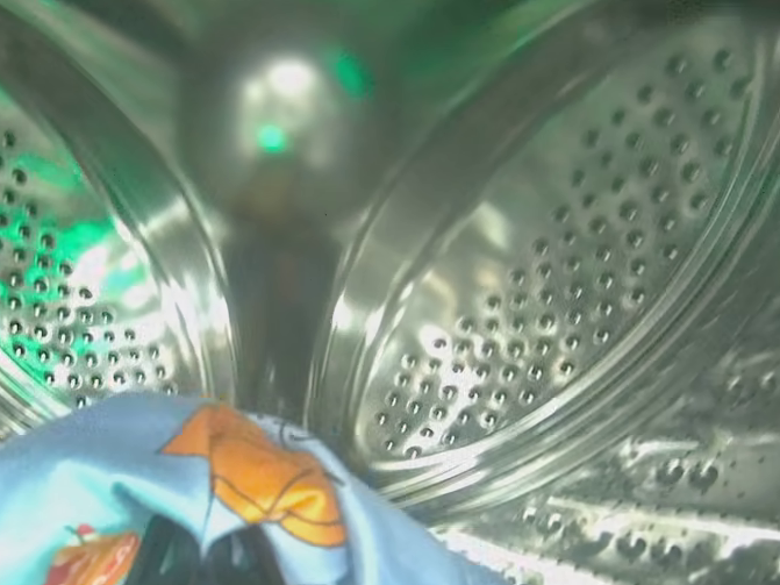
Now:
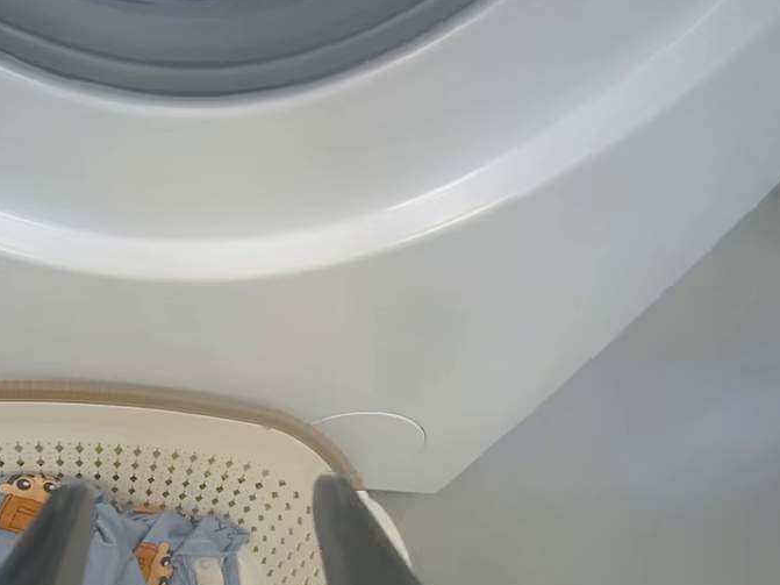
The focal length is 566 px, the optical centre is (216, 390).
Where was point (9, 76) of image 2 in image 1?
out of view
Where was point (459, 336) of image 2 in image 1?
out of view
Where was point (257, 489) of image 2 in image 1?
out of view
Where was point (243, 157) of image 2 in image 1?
out of view
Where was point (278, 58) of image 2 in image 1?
out of view
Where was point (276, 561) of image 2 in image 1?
out of view
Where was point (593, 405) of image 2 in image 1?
out of view
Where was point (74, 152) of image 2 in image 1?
out of view
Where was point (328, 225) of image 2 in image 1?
out of view
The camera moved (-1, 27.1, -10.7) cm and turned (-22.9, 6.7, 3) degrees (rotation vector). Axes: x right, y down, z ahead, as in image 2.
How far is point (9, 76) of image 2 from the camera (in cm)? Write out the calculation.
In image 1: out of view, so can't triangulate
Depth by eye: about 20.9 cm
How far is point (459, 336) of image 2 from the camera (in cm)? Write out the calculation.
In image 1: out of view, so can't triangulate
Depth by eye: about 31.2 cm
